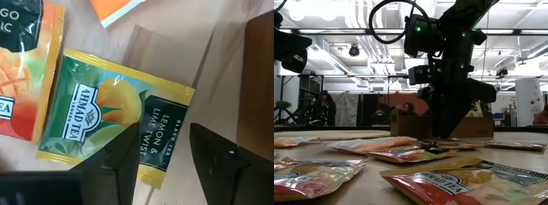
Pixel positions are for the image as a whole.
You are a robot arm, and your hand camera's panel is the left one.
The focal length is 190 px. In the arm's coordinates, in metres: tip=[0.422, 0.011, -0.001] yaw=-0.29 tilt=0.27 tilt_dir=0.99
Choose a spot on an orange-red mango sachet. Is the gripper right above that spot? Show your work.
Orange-red mango sachet: at (7, 74)
Where the gripper would land: (168, 131)
Offset right in the image: about -0.087 m
Offset up in the image: about 0.033 m
Image right, in the arm's axes = (cos(yaw), sin(yaw)) = (cos(-0.29), sin(-0.29)) = (0.958, -0.286)
Image up, in the arm's axes = (-sin(yaw), cos(yaw)) = (0.286, 0.958)
Move = offset right * image right + offset up * image up = -0.087 * (0.958, -0.286) + 0.033 * (0.286, 0.958) = (-0.074, 0.056) m
Target = tip + move = (0.422, 0.011) + (-0.074, 0.056) = (0.348, 0.067) m
Distance to move = sqrt((-0.074)^2 + 0.056^2) = 0.093 m
Lined up (within 0.02 m)? 0.093 >= 0.02, so no
